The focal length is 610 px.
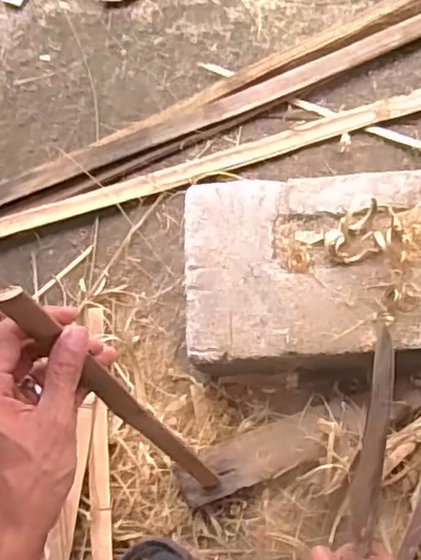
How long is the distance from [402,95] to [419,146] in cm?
7.1

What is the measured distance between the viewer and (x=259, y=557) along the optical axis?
613mm

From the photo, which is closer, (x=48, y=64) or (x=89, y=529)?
(x=89, y=529)

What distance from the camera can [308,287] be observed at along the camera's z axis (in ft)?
2.050

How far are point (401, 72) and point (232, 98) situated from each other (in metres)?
0.228

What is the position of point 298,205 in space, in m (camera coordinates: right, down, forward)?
(0.096, -0.077, 0.655)

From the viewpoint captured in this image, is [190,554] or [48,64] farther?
[48,64]

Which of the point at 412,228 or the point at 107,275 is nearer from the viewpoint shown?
the point at 412,228

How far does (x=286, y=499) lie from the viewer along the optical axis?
635mm

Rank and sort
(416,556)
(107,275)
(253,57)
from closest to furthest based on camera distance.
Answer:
(416,556) → (107,275) → (253,57)

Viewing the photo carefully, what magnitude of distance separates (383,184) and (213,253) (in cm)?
19.4

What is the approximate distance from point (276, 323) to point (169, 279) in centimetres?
17.6

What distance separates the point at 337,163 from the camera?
777mm

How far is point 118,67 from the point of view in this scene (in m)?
0.848

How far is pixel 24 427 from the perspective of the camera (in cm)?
36.5

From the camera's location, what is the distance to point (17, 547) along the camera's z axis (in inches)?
13.46

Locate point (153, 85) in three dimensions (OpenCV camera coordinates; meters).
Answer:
(-0.069, -0.248, 0.838)

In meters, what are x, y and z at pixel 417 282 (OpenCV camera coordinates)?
(0.211, 0.004, 0.605)

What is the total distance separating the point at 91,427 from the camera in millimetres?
674

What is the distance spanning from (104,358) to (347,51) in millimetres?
562

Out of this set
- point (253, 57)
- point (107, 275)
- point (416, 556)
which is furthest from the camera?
point (253, 57)

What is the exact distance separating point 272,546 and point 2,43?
0.724 metres

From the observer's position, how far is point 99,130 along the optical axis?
0.825 m
